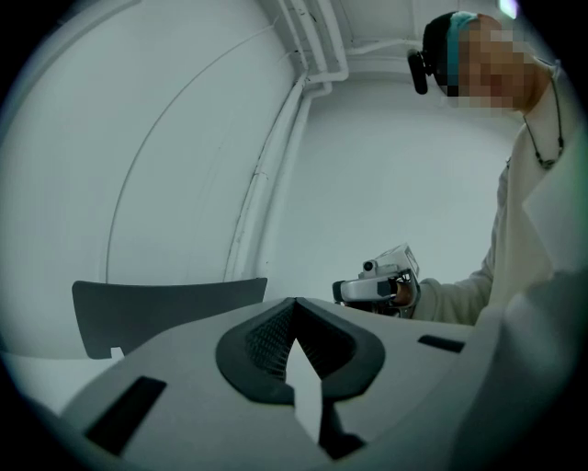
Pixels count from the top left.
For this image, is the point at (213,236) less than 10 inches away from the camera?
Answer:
No.
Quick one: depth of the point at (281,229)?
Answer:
44.3 inches.
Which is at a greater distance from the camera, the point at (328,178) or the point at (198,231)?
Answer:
The point at (328,178).
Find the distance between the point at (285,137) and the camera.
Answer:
39.8 inches.
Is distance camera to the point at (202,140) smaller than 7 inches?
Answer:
No.
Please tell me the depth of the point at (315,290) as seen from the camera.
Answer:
37.6 inches.
